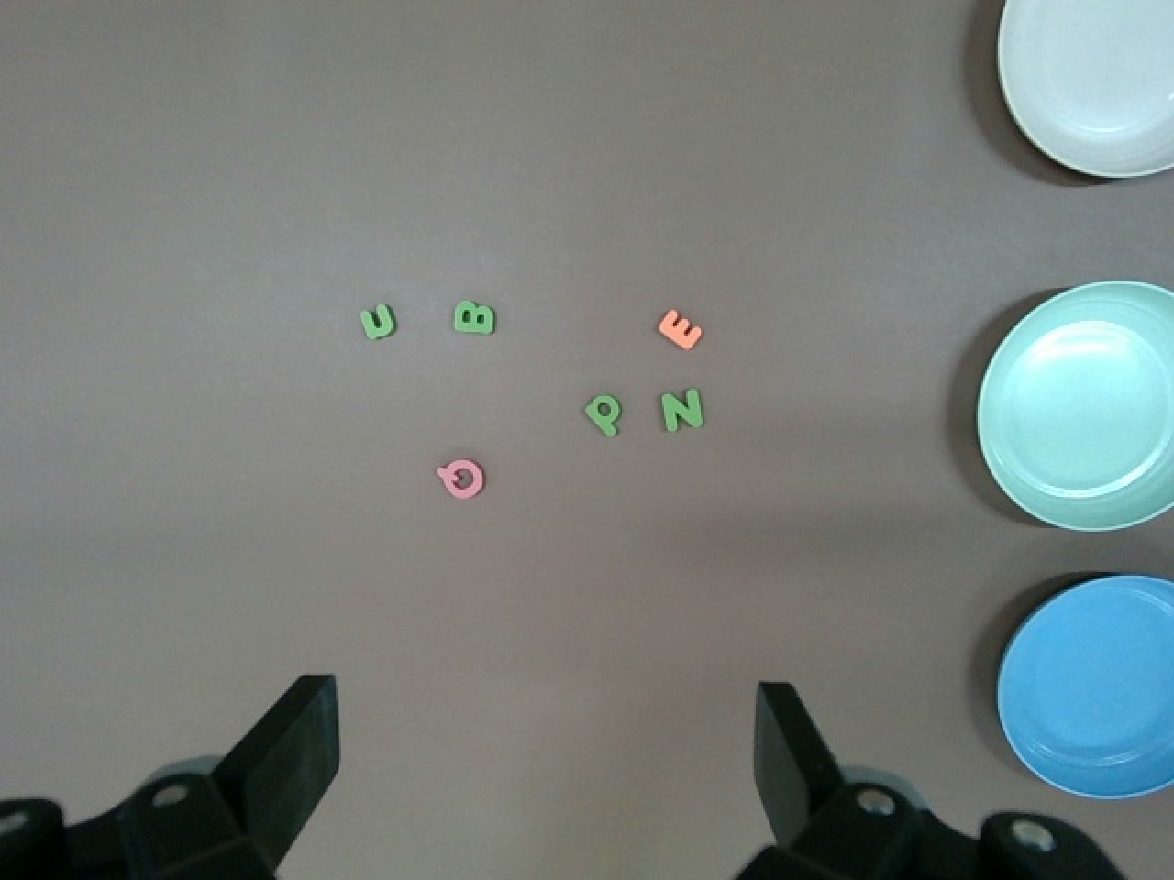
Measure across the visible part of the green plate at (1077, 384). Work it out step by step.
True size ≈ 19.2 cm
Edges: (1075, 288), (1075, 528)
Size in the image = 528 − 288 = 240 px
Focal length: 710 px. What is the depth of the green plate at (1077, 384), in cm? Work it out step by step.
Distance from the camera = focal length × true size ÷ size in the image = 710 × 19.2 ÷ 240 = 56.8 cm
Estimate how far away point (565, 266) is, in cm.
57.5
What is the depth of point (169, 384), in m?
0.596
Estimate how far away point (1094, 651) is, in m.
0.598
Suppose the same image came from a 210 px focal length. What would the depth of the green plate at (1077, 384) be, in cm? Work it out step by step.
Distance from the camera = focal length × true size ÷ size in the image = 210 × 19.2 ÷ 240 = 16.8 cm
